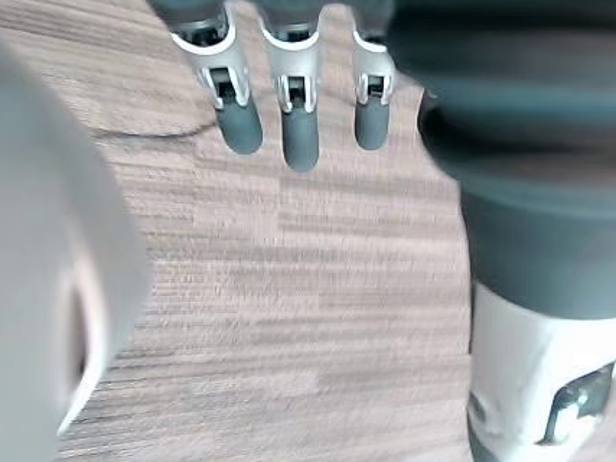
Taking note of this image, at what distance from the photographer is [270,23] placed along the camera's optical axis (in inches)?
5.15

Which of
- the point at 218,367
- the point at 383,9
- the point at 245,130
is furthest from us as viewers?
the point at 218,367

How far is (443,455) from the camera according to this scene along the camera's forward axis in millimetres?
675

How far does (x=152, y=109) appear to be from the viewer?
1.845ft

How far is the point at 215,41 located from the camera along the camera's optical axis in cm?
12.7

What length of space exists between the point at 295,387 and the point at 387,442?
7.06 inches

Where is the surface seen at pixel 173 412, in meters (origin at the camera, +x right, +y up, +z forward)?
(-0.166, -0.225, 0.551)

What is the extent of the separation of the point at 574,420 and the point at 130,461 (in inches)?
22.62

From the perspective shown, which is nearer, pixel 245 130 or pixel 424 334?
pixel 245 130

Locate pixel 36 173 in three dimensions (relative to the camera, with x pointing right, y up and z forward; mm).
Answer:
(-77, 16, 133)

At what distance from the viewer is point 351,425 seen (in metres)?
0.627

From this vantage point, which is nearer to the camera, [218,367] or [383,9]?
[383,9]

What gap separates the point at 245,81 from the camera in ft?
0.500

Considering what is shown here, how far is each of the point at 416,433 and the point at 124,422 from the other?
41.8 cm

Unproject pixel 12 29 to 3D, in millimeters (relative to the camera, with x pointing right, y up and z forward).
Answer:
(-319, 218, 517)

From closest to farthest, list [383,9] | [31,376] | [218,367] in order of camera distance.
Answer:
[383,9] → [31,376] → [218,367]

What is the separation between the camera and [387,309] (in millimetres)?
657

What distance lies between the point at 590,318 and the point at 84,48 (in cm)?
60.8

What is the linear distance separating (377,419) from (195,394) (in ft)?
0.889

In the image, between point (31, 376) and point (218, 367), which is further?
point (218, 367)

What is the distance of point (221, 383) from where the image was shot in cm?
57.2

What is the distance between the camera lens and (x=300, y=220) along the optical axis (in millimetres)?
621

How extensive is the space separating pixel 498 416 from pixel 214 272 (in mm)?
518
